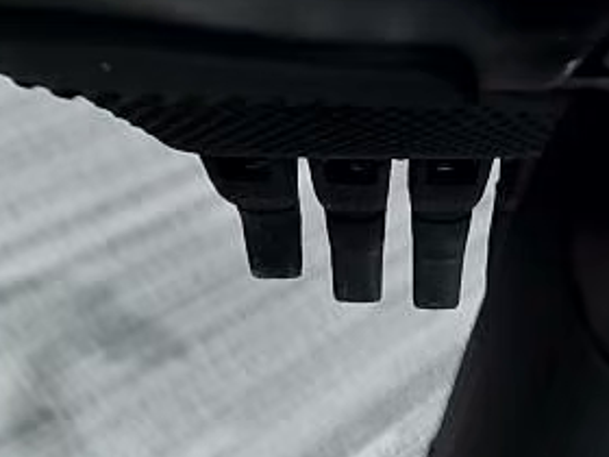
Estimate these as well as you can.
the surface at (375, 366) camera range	0.656 meters
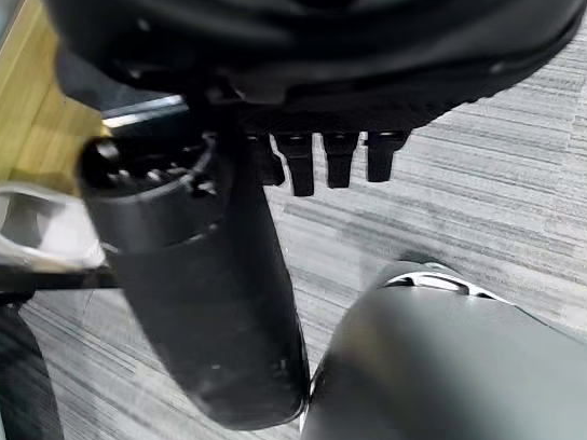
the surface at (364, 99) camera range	0.065 meters
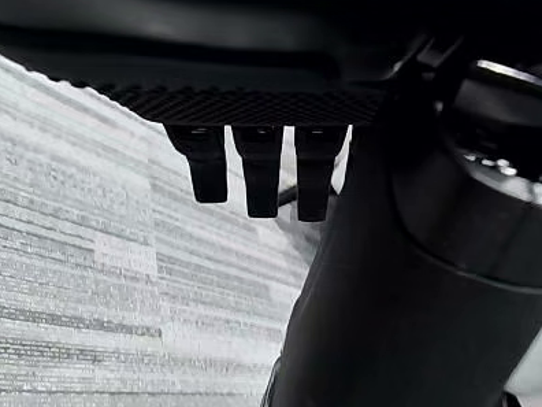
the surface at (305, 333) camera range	0.083 meters
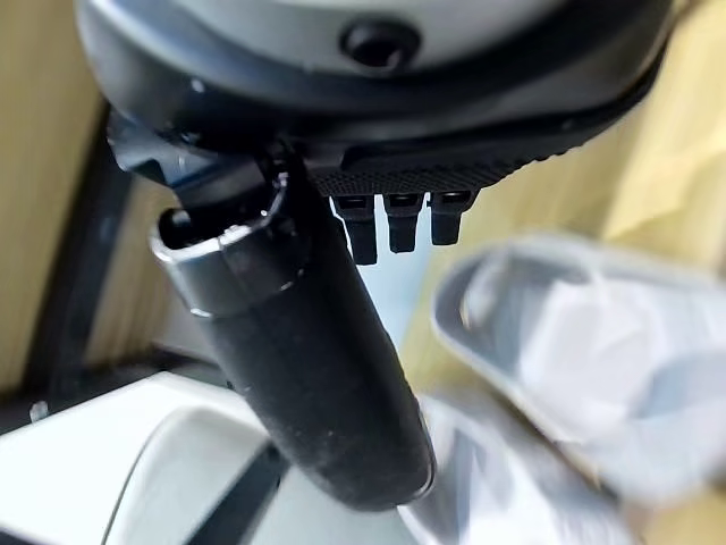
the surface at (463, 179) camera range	0.070 meters
